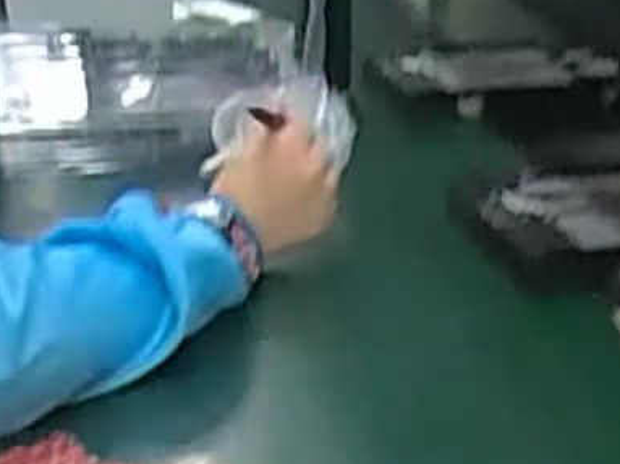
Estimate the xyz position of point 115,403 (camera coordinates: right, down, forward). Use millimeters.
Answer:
(-103, 92, 652)

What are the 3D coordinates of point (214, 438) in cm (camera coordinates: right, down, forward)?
(-5.0, 11.0, 63.9)

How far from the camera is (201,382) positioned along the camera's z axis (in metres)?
0.69

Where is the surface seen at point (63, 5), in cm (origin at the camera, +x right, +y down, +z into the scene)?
(-24.6, -22.6, 127.9)

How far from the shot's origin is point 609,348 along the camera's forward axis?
2.321 feet

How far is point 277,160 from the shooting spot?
2.643 ft

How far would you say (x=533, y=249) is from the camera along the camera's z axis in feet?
2.65

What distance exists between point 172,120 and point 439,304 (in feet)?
0.96

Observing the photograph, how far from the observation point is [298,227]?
801mm

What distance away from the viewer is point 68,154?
965mm

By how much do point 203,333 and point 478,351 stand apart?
0.17m

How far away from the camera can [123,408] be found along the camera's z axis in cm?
65.2

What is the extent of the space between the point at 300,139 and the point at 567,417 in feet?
0.86

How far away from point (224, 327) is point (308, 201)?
0.12 meters

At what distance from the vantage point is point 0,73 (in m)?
1.05

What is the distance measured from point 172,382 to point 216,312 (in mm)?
67

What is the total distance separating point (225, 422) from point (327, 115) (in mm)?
338

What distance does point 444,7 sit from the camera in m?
1.71
